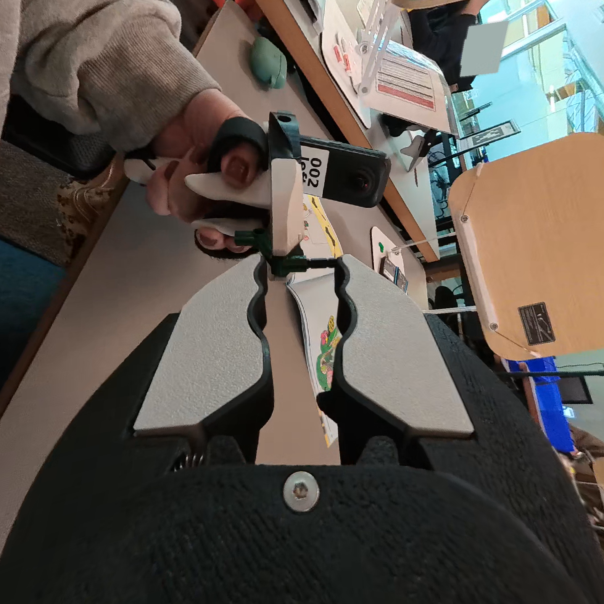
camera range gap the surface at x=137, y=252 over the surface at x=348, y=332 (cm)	13.4
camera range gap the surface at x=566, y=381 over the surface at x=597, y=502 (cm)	82.2
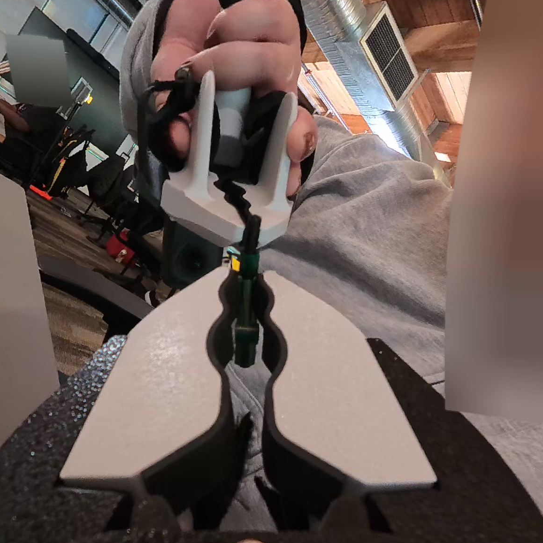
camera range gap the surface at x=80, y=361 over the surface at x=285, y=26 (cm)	150.2
